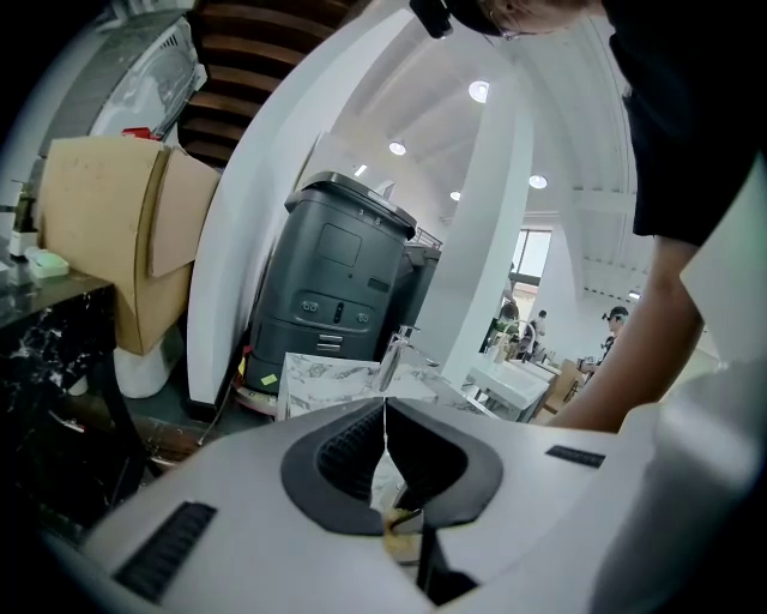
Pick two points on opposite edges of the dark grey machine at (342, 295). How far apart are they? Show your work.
Physical size ≈ 54.0 cm
Edges: (265, 272), (388, 309)
Apparent size = sqrt((388 - 265)^2 + (309 - 272)^2) = 128 px
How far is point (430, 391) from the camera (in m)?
0.503
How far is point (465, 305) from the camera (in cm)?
63.2
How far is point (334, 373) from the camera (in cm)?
39.8
